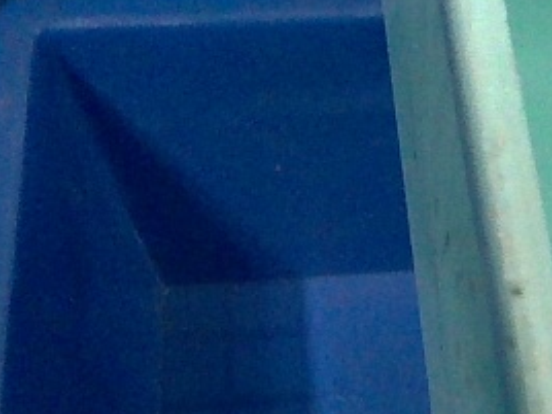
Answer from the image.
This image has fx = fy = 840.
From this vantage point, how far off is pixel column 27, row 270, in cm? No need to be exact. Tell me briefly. The depth is 22 cm.
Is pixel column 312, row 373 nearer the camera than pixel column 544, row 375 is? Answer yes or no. No.
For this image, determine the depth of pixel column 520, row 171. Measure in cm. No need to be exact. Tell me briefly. It's about 6 cm away.
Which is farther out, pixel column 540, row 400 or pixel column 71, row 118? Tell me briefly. Farther: pixel column 71, row 118
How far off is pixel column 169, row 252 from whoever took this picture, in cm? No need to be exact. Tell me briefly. Its depth is about 36 cm.
